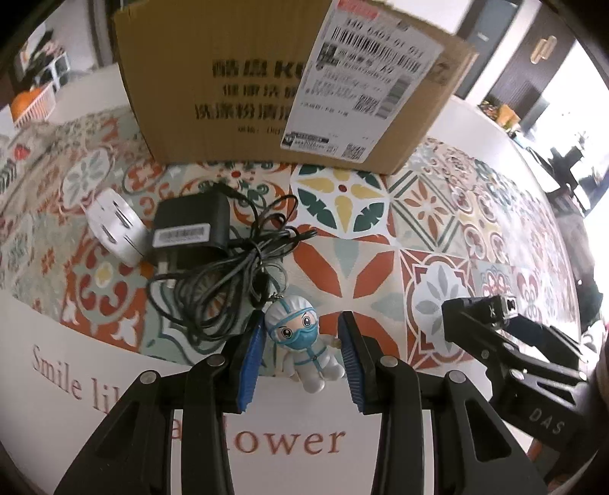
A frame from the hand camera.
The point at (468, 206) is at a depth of 9 inches.
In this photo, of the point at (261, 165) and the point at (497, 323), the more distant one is the point at (261, 165).
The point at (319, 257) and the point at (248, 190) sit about 3 inches from each other.
